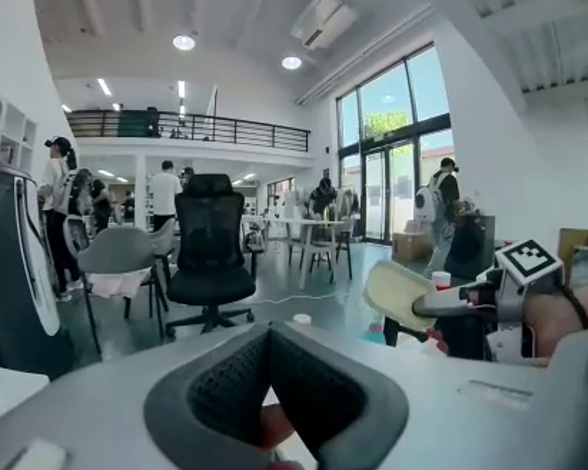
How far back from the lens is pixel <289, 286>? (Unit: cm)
Around 242.8 centimeters.

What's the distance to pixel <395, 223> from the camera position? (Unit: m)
Around 4.770 meters.

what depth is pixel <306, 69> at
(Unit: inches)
Around 223.8 inches.

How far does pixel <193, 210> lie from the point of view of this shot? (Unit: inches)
Around 56.3 inches.

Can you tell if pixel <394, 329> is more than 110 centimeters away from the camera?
No.

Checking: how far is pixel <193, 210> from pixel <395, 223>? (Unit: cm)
Around 452.3 centimeters.

